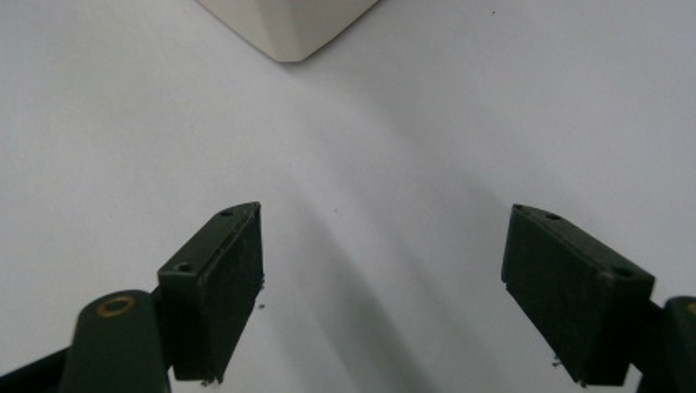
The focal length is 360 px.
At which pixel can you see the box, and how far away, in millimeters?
[287, 24], 135 millimeters

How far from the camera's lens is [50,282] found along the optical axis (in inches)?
5.47

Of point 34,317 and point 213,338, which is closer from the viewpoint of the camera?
point 213,338

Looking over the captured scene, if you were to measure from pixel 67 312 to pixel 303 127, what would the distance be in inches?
4.58

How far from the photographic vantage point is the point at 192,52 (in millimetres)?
171

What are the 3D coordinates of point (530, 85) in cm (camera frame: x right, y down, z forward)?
(8.1, -4.9, 16.0)

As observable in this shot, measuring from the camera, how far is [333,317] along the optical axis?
132 mm

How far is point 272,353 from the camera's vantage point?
0.128 metres

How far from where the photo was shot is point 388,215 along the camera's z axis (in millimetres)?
143

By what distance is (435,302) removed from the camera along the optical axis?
0.132 m

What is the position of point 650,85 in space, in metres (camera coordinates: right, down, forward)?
(0.133, -0.049, 0.158)

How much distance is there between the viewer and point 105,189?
0.151 meters

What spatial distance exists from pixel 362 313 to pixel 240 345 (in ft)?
0.149

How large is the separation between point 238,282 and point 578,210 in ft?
0.428

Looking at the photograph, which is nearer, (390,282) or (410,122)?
(390,282)

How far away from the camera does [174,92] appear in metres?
0.164

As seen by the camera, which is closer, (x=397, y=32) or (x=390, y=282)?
(x=390, y=282)

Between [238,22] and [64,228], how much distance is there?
0.367 feet
